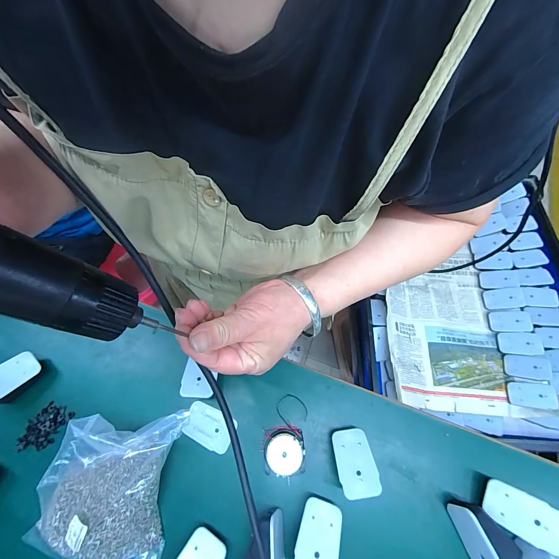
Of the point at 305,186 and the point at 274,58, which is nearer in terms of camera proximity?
the point at 274,58

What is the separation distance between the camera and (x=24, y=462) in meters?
0.377

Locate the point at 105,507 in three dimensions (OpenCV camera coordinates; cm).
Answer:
(-18.6, 24.3, 30.6)

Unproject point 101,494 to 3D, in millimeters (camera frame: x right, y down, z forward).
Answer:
(-194, 234, 314)

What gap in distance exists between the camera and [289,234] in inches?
8.14

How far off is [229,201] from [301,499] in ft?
1.178

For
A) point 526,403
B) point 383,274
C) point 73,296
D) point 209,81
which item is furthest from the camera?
point 526,403

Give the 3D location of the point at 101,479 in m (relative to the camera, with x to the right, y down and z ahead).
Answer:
(-0.200, 0.225, 0.322)

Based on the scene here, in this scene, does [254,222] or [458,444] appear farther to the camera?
[458,444]

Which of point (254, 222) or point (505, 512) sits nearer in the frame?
point (254, 222)

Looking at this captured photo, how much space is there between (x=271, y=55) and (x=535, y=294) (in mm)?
758

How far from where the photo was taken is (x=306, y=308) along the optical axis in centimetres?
23.5

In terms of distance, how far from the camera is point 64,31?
148mm

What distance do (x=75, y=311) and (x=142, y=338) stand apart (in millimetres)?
341

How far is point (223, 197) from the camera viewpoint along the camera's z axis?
21.1 centimetres

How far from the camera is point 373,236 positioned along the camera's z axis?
0.267 meters

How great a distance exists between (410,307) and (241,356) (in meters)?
0.516

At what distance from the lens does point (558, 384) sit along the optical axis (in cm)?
53.5

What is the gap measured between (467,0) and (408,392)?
57.1 cm

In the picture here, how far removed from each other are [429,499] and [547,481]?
0.152 meters

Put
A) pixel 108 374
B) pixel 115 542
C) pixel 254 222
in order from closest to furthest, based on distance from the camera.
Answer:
pixel 254 222, pixel 115 542, pixel 108 374

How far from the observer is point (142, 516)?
32.0 centimetres

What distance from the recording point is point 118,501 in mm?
310
